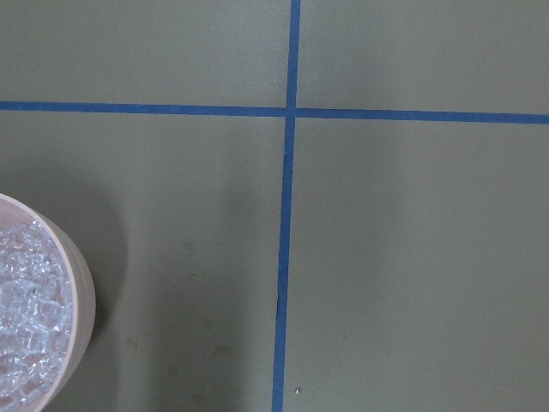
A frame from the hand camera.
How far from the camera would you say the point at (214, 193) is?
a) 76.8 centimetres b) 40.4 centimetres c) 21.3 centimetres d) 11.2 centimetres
b
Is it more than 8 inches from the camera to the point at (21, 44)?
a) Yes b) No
a
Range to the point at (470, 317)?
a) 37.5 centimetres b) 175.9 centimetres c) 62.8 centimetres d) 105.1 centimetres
a
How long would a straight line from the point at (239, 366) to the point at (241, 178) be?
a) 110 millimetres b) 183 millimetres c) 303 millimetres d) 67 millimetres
b
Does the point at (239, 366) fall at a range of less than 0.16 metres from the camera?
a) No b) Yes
a
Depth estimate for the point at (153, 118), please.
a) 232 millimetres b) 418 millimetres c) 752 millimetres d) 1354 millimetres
b
